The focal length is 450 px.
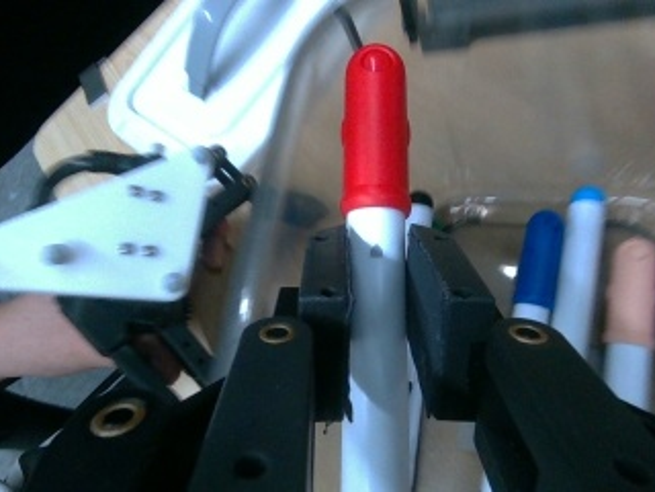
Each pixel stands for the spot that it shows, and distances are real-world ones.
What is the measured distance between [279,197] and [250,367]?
0.246 ft

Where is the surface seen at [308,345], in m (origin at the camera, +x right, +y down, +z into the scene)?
(-0.003, 0.016, 0.070)

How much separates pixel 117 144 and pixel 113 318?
0.233 m

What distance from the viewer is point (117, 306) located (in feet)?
0.610

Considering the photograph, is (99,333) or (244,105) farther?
(244,105)

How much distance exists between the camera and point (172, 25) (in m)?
0.387

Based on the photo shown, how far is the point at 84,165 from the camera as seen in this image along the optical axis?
17.7 centimetres

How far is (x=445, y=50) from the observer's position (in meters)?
0.157

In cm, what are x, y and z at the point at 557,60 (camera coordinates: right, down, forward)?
(13.2, -10.6, 25.1)

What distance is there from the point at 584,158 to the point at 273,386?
226 millimetres

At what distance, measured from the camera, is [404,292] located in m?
0.101

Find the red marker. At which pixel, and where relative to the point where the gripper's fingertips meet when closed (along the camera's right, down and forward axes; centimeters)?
(373,132), offset (0.1, -3.5, 0.0)

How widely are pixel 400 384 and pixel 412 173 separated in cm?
18.7

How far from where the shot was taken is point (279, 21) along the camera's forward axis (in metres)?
0.338

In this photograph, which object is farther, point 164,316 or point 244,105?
point 244,105

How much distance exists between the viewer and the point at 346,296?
0.078 metres

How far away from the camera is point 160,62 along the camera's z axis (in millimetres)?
378

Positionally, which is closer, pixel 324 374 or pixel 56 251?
pixel 324 374
